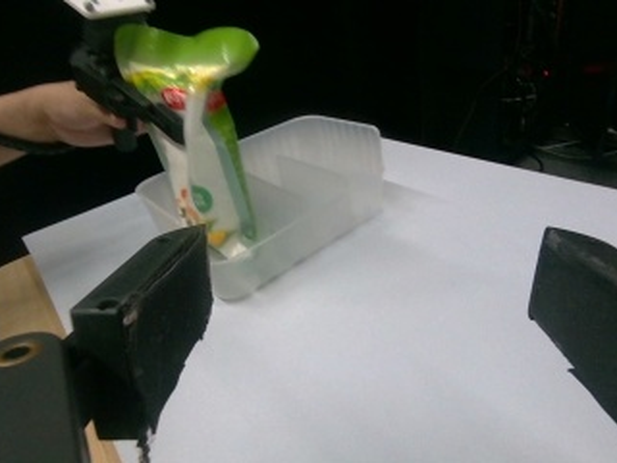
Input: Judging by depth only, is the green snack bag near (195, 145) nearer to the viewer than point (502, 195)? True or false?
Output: true
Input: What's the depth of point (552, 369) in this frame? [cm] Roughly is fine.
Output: 27 cm
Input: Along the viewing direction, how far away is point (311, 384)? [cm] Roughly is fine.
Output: 30 cm
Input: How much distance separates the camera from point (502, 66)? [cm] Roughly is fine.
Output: 146 cm
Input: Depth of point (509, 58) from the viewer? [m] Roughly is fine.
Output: 1.58 m
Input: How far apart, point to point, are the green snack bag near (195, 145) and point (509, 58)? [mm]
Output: 1628 mm
